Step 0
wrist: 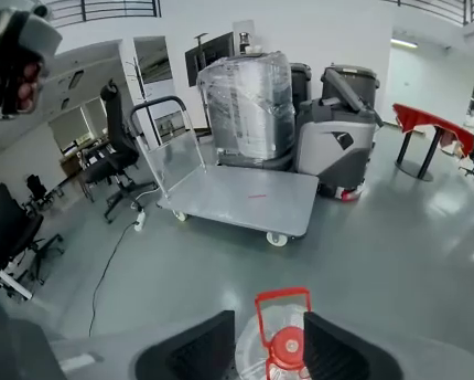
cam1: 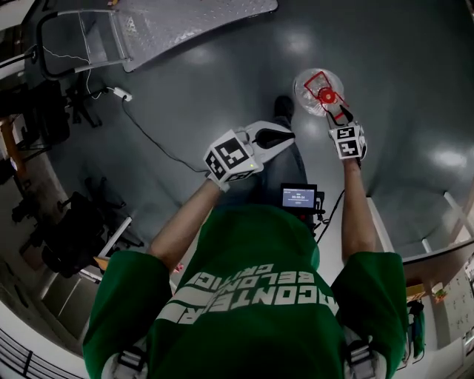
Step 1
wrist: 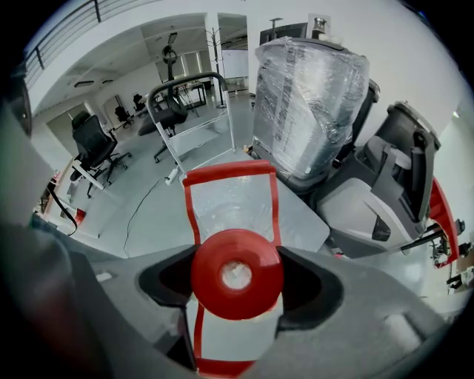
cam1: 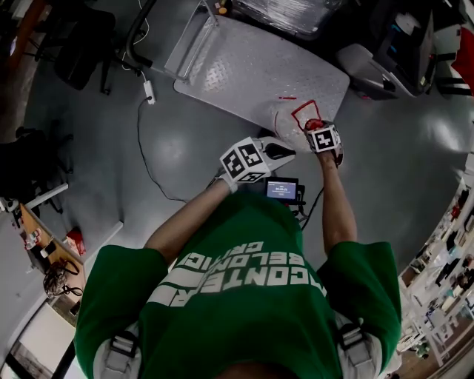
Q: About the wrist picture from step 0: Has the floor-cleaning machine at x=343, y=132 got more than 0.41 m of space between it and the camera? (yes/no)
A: yes
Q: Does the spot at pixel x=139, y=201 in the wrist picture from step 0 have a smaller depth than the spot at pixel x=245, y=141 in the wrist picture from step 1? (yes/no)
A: no
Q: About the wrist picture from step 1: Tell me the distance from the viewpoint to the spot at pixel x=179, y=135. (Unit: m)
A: 0.62 m
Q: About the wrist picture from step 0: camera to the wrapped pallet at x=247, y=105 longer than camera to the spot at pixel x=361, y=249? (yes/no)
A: yes
